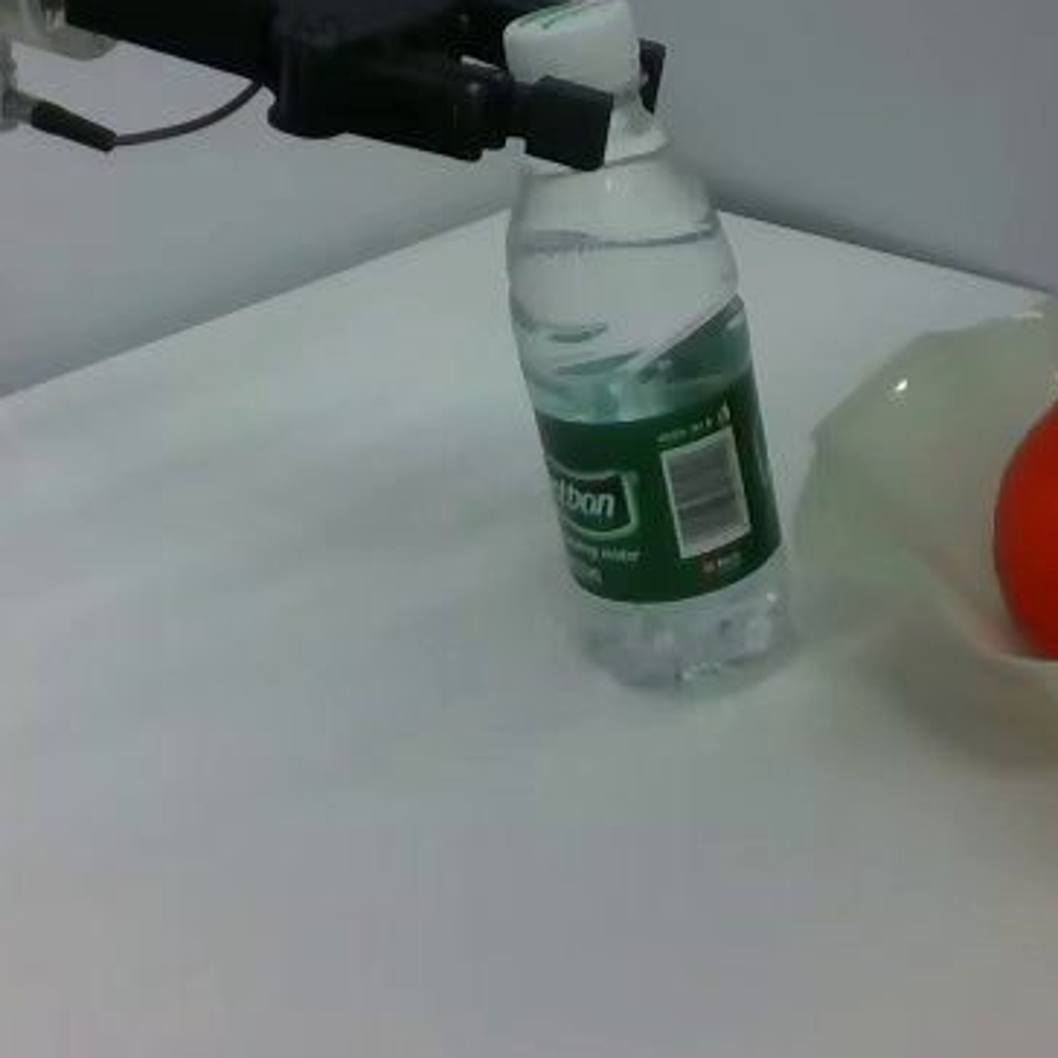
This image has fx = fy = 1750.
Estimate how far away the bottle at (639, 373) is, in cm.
47.7
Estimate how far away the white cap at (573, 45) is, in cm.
42.1
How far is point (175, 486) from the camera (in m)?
0.703
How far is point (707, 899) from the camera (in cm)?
40.2
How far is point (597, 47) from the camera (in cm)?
41.9
